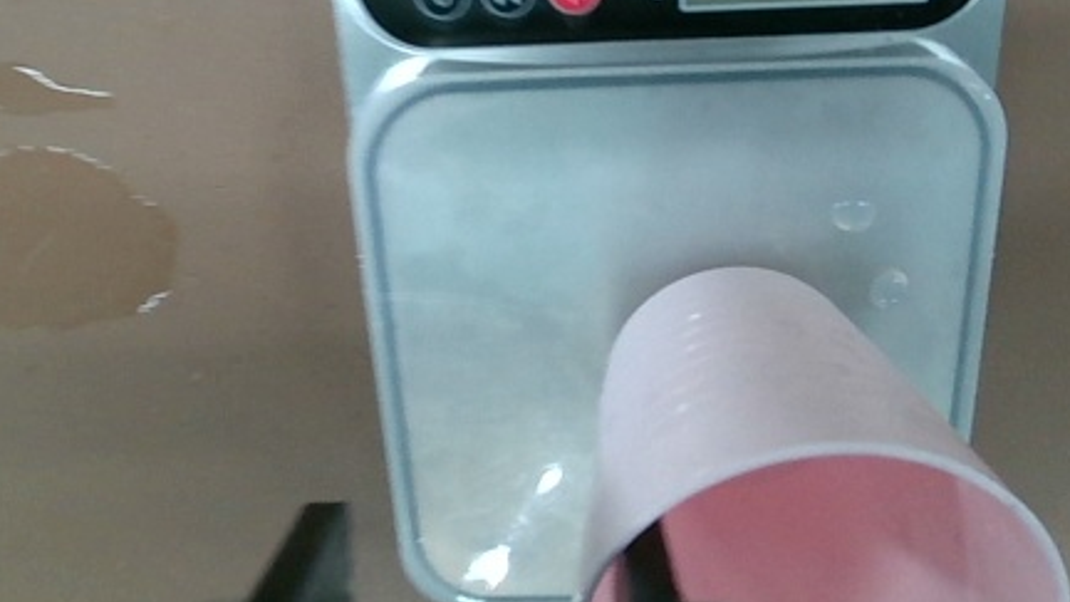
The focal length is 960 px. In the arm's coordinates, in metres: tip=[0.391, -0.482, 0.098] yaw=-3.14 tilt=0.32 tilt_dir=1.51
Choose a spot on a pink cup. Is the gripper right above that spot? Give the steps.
Pink cup: at (821, 506)
Spot straight below the gripper: (501, 344)
Offset right in the picture ≈ 0.071 m
Offset up in the picture ≈ -0.025 m
Picture right, in the arm's axes = (cos(yaw), sin(yaw)) = (cos(-3.14), sin(-3.14)) = (-1.000, -0.002)
Picture up, in the arm's axes = (-sin(yaw), cos(yaw)) = (0.002, -1.000)
Move = offset right · picture right + offset up · picture up = 0.071 · (-1.000, -0.002) + (-0.025) · (0.002, -1.000) = (-0.071, 0.025) m
Goal = tip + move = (0.391, -0.482) + (-0.071, 0.025) = (0.320, -0.457) m
Distance to move = √((-0.071)² + 0.025²) = 0.075 m
Lined up (within 0.02 m)? 0.075 ≥ 0.02, so no
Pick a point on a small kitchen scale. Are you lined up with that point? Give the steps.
Small kitchen scale: at (667, 35)
Spot straight below the gripper: (501, 344)
Offset right in the picture ≈ 0.039 m
Offset up in the picture ≈ 0.069 m
Picture right, in the arm's axes = (cos(yaw), sin(yaw)) = (cos(-3.14), sin(-3.14)) = (-1.000, -0.002)
Picture up, in the arm's axes = (-sin(yaw), cos(yaw)) = (0.002, -1.000)
Move = offset right · picture right + offset up · picture up = 0.039 · (-1.000, -0.002) + 0.069 · (0.002, -1.000) = (-0.039, -0.069) m
Goal = tip + move = (0.391, -0.482) + (-0.039, -0.069) = (0.352, -0.551) m
Distance to move = √((-0.039)² + (-0.069)²) = 0.079 m
Lined up (within 0.02 m)? 0.079 ≥ 0.02, so no
